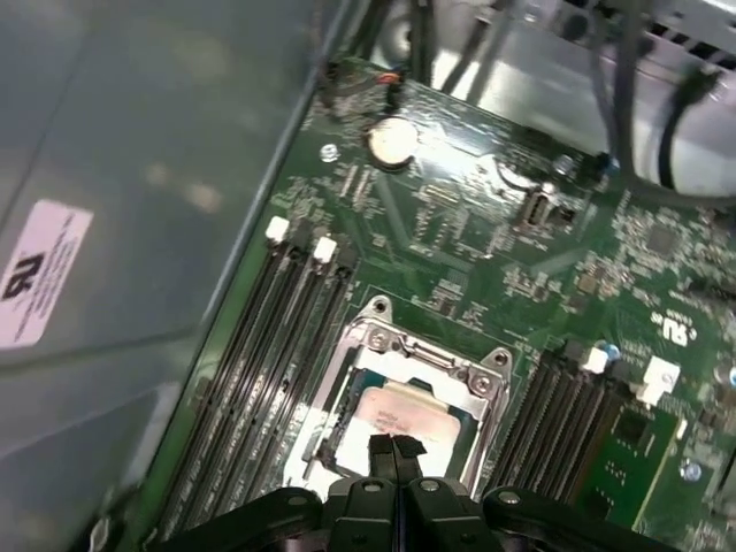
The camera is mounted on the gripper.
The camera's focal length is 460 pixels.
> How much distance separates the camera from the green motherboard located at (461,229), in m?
0.196m
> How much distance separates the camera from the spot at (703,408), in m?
0.192m
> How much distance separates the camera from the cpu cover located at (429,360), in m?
0.190m
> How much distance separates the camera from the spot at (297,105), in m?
0.191m
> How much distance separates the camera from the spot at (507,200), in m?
0.196m
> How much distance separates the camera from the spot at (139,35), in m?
0.086m
